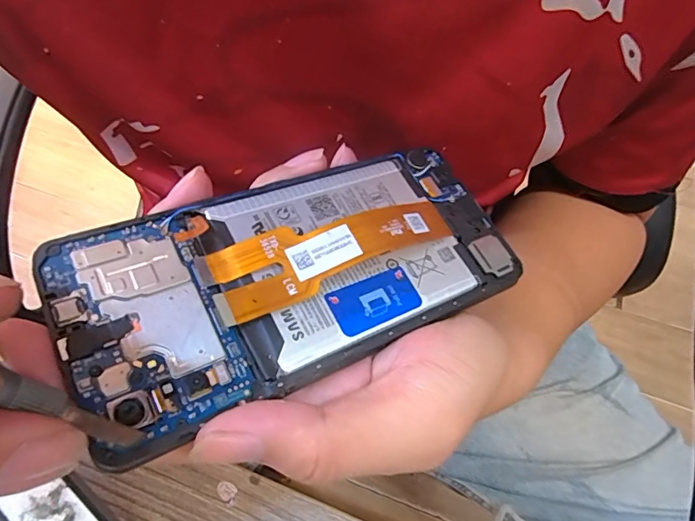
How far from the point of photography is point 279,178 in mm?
188

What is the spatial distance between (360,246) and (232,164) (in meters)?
0.121

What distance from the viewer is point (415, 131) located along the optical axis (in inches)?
9.42

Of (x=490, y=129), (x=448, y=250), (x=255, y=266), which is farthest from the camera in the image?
(x=490, y=129)

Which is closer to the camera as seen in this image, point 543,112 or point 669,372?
point 543,112

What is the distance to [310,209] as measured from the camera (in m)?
0.181

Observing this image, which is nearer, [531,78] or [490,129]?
[531,78]

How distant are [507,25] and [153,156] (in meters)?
0.203

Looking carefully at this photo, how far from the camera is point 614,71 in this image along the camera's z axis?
0.221m

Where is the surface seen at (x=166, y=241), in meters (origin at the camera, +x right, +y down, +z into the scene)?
(-0.061, -0.006, 0.159)

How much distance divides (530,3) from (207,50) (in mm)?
142

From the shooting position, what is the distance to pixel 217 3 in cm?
20.2

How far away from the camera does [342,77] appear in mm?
223

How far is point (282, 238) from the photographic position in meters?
0.167

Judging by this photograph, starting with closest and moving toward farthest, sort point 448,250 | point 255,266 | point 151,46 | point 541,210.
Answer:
point 255,266 → point 448,250 → point 151,46 → point 541,210

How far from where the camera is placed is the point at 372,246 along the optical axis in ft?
0.554

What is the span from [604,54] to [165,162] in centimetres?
23.9

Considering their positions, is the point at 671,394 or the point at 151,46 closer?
the point at 151,46

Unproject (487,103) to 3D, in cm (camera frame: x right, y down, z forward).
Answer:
(6.7, -7.5, 22.6)

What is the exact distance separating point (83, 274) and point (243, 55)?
12.7 centimetres

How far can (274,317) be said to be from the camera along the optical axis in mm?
154

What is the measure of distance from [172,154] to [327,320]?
15.3cm

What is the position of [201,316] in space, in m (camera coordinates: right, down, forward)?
(-0.046, 0.017, 0.149)
